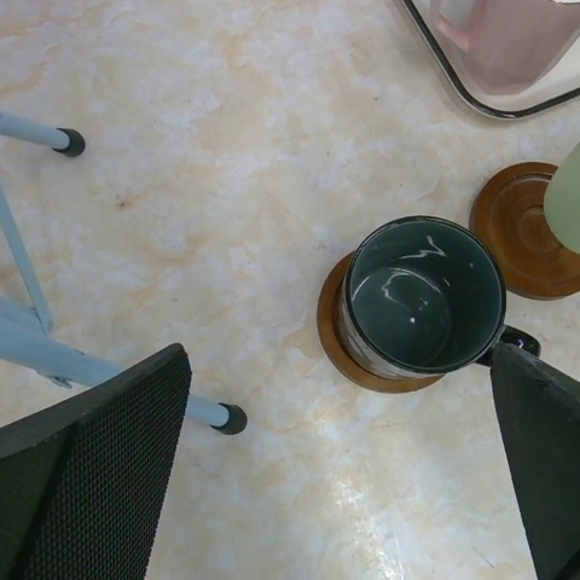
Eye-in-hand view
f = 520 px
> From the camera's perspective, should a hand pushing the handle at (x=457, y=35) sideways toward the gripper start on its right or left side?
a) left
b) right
b
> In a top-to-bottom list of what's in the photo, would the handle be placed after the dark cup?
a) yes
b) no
b
